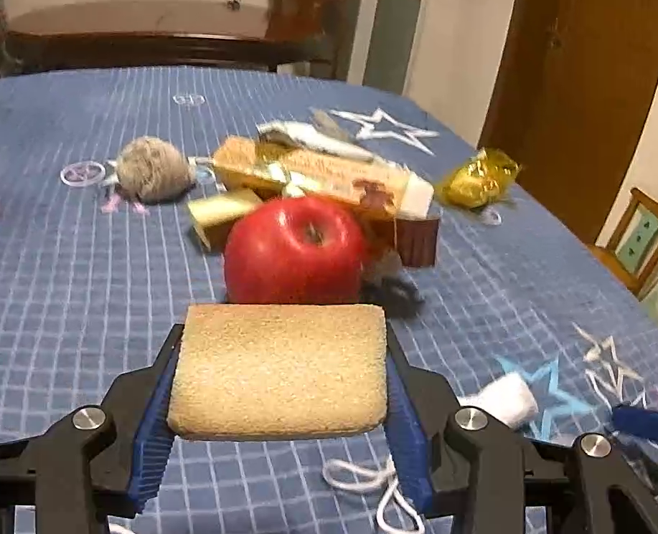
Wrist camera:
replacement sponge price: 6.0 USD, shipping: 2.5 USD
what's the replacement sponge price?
6.0 USD
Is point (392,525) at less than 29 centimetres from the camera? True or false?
True.
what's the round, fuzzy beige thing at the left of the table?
It looks like a small ball of twine or yarn.
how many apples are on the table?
Just one
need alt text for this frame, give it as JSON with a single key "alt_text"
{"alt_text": "A gripper holds a tan block above a table with a blue checked cloth, with an apple, a ball of twine and assorted packaging behind it."}
